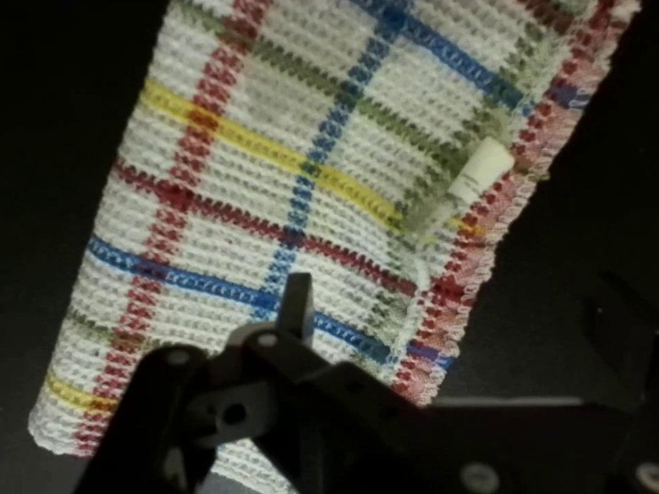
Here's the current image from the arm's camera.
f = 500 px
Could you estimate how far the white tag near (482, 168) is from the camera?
Close to 18.5cm.
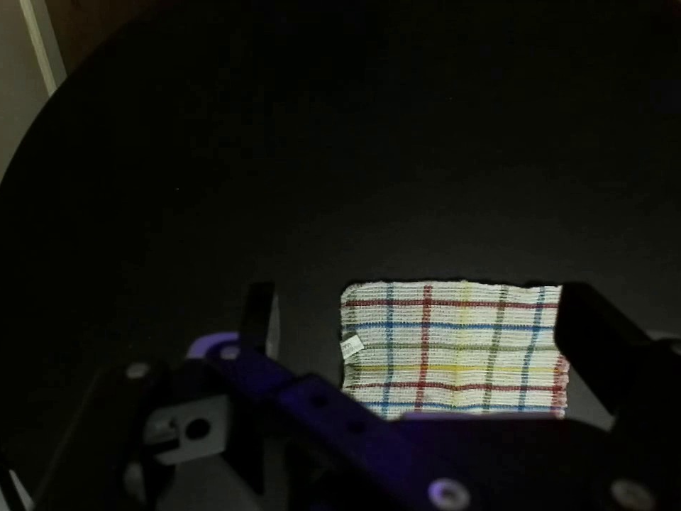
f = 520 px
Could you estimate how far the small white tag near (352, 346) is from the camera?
Close to 63.1cm.
